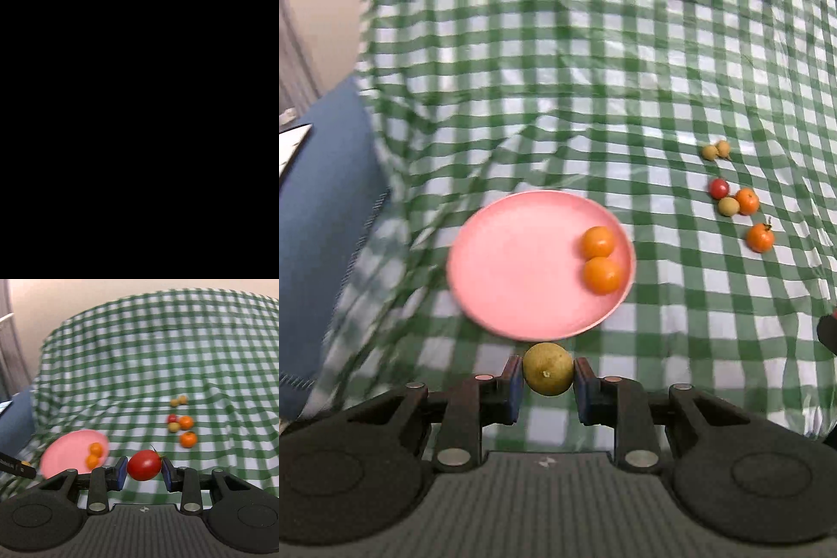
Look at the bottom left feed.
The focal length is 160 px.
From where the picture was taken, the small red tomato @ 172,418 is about 44.0 cm away.
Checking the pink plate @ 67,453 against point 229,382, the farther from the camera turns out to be point 229,382.
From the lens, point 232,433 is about 35.9 cm away.
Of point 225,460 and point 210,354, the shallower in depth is point 225,460.
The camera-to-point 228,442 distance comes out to 33.6 cm.
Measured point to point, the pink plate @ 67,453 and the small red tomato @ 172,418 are 31.4 cm apart.
